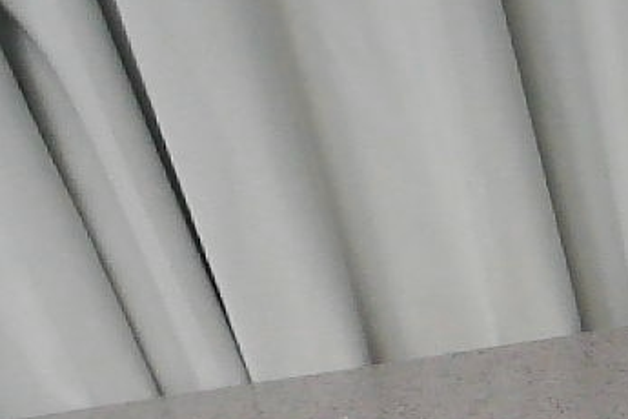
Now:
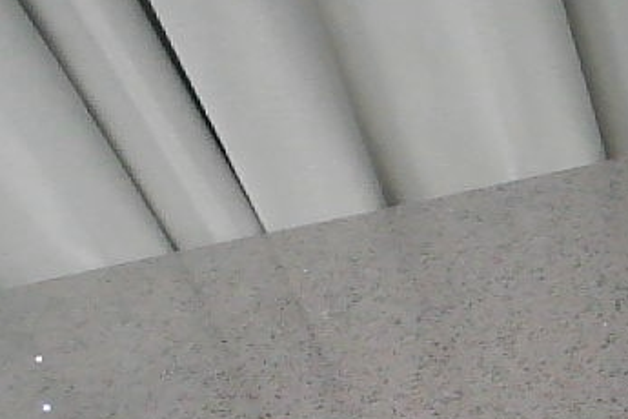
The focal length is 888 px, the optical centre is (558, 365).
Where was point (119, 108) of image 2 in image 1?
[130, 259]
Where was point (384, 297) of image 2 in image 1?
out of view
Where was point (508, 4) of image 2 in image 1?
[500, 189]
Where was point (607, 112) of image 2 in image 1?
[585, 289]
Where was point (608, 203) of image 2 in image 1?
[582, 368]
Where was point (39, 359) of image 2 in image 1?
out of view
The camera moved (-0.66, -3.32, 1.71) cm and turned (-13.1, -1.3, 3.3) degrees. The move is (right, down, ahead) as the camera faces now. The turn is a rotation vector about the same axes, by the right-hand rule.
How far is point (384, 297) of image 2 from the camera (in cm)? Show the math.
Same point in image 1: out of view, so can't triangulate
Depth ~ 55.6 cm
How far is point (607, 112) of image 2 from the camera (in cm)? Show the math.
Same point in image 1: (585, 289)
Lens distortion: small
Without the rotation = (585, 289) rotated by (13.1, 1.3, -3.3) degrees = (596, 74)
Parallax in y = 74 - 112 = -38 px
Pixels from centre = 74 - 365 = -291 px
Depth = (focal length * move down - pixels from centre * move ahead) / parallax = (888 * (-3.32) - (-291) * 1.71) / (-38) = (-2948.16 - (-497.61)) / (-38) = -2450.55 / (-38) = 64.5 cm
